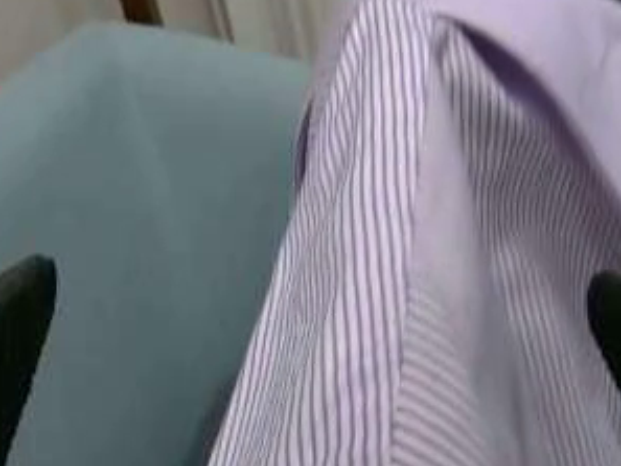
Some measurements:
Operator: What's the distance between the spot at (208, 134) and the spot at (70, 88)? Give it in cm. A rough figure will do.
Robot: Approx. 15 cm
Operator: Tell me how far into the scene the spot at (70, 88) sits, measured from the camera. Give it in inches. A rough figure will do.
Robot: Approx. 29 in
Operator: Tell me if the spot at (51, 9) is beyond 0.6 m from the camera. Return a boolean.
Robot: True
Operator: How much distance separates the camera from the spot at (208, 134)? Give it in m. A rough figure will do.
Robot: Approx. 0.76 m
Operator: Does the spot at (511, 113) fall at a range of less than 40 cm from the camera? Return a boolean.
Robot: True
